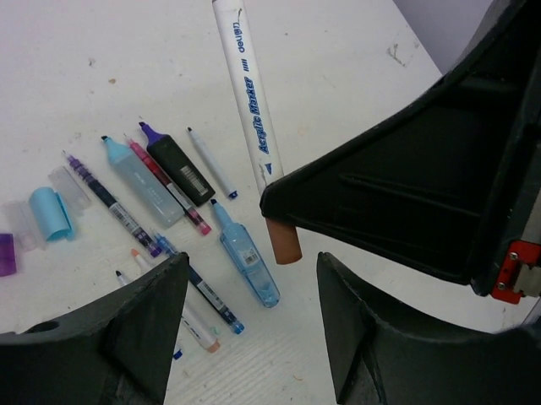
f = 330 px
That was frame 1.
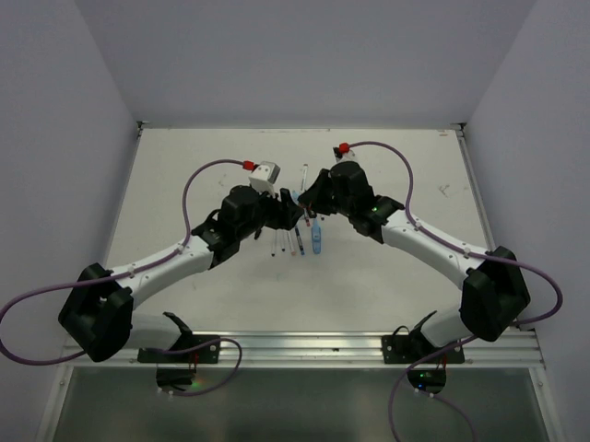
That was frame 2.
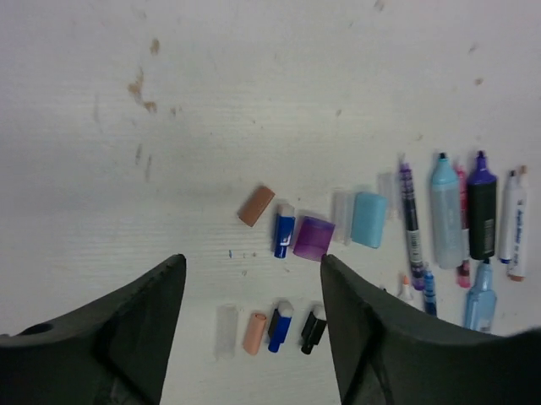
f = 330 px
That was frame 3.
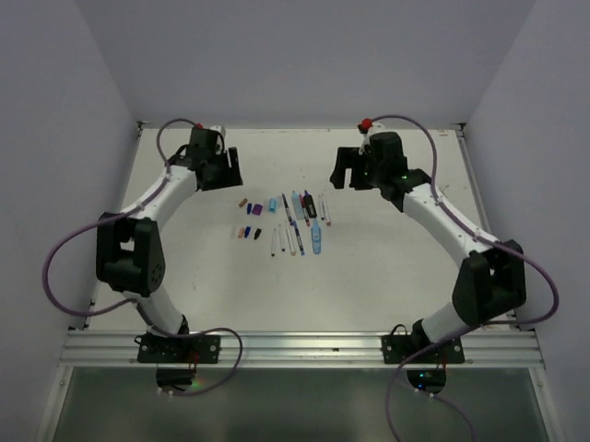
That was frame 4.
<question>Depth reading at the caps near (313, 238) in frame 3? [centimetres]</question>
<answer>24.9</answer>
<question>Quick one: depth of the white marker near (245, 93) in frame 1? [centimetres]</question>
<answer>13.6</answer>
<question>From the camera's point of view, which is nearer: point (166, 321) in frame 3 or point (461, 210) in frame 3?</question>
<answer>point (166, 321) in frame 3</answer>
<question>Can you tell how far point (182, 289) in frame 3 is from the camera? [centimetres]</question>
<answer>14.1</answer>
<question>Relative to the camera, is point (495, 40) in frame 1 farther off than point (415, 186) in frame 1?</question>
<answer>no</answer>
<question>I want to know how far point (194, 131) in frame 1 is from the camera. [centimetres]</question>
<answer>34.7</answer>
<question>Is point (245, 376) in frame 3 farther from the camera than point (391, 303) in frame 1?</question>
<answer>yes</answer>
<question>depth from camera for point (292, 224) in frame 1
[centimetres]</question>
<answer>13.6</answer>
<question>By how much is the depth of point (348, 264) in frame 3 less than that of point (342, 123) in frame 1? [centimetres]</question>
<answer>16.6</answer>
